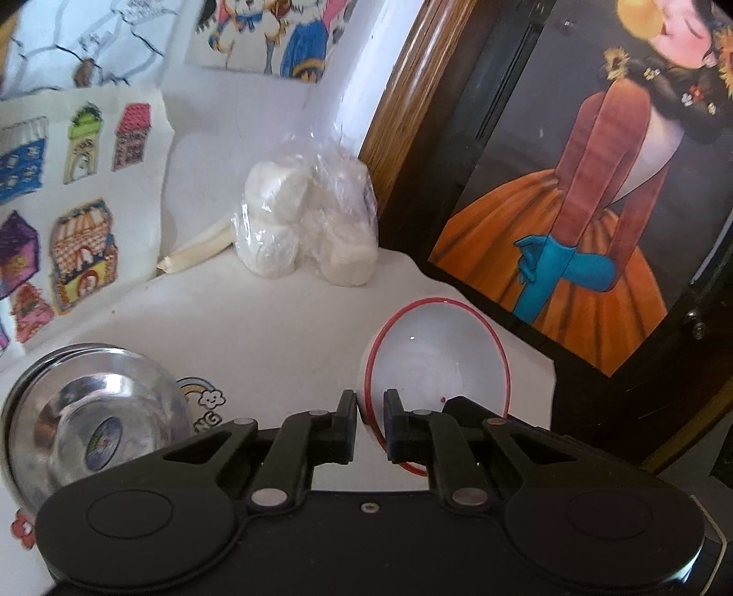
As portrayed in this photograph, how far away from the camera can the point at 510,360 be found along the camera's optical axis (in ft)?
1.596

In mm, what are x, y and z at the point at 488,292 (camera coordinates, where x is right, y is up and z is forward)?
(294, 56, 810)

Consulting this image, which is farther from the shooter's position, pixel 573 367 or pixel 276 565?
pixel 573 367

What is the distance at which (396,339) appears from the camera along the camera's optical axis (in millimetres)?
173

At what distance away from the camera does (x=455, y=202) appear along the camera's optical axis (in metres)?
0.739

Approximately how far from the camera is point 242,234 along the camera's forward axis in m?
0.384

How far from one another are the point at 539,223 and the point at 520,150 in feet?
0.555

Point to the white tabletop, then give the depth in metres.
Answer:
(284, 330), 0.370 metres

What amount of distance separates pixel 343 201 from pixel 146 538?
0.378m

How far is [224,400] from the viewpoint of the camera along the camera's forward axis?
0.277 metres

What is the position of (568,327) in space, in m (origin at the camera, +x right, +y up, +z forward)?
(0.499, -0.030, 0.755)

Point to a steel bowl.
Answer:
(92, 422)

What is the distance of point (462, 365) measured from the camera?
187 millimetres

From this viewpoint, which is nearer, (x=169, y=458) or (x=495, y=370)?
(x=169, y=458)

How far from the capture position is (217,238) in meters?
0.398

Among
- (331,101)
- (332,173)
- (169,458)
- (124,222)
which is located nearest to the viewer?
(169,458)

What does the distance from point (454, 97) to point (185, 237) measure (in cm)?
60.6

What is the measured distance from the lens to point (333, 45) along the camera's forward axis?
383 millimetres

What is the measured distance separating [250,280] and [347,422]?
342 mm
